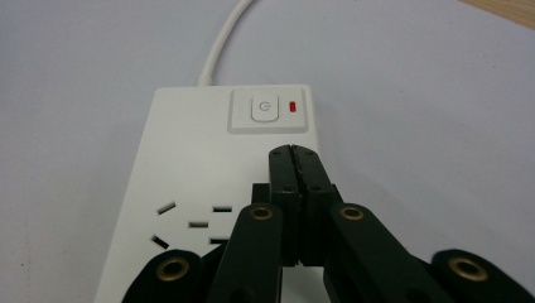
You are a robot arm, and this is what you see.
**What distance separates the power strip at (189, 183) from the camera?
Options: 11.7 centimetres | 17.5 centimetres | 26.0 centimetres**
11.7 centimetres

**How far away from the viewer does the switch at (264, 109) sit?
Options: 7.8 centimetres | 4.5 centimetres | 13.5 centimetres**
13.5 centimetres

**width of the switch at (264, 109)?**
1.3 centimetres

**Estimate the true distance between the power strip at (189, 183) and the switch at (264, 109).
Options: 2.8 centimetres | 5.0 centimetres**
5.0 centimetres

